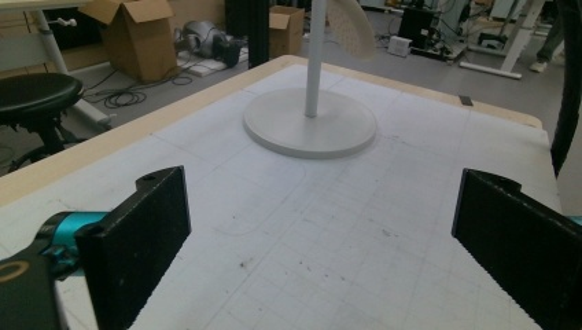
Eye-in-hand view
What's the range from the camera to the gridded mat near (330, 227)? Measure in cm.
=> 30.1
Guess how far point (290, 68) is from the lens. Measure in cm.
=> 67.0
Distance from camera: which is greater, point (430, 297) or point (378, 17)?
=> point (378, 17)
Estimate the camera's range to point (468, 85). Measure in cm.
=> 230.0
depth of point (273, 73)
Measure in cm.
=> 67.4
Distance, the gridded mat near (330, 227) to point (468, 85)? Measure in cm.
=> 250.6
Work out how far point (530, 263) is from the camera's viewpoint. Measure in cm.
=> 6.6
